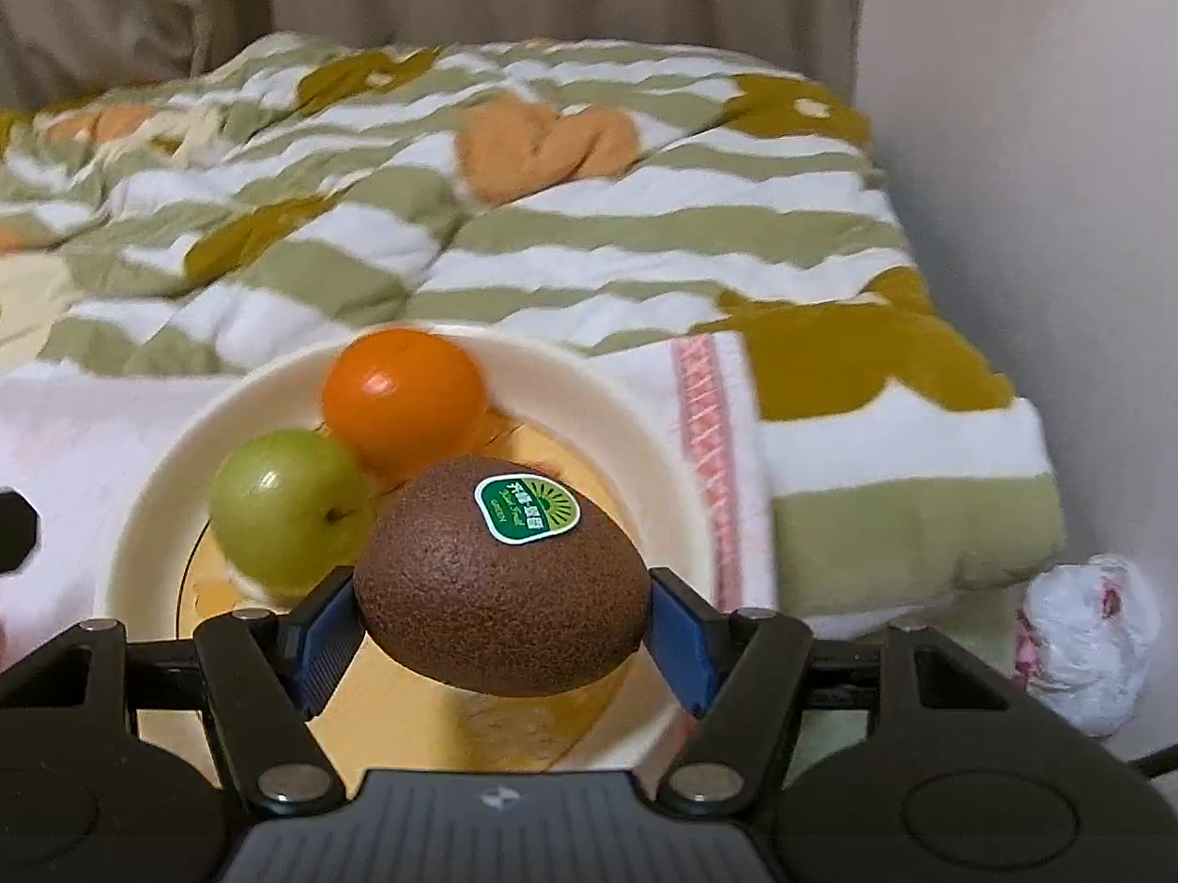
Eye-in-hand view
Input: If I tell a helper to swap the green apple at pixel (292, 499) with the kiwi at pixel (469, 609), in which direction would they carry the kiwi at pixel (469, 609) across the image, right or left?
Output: left
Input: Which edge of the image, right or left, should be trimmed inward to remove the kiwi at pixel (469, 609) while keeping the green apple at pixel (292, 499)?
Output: right
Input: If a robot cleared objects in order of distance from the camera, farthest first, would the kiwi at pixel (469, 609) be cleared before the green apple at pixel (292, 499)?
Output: no
